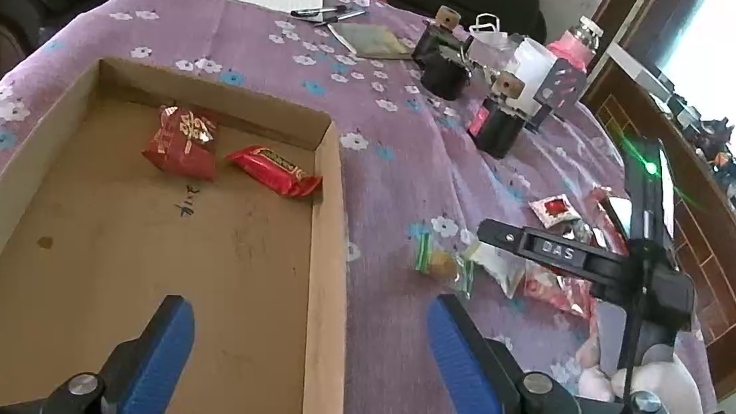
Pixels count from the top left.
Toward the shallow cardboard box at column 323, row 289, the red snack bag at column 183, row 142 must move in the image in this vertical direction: down.
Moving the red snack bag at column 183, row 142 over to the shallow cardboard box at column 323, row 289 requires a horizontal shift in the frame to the right.
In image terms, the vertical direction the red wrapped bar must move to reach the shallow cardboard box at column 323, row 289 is down.
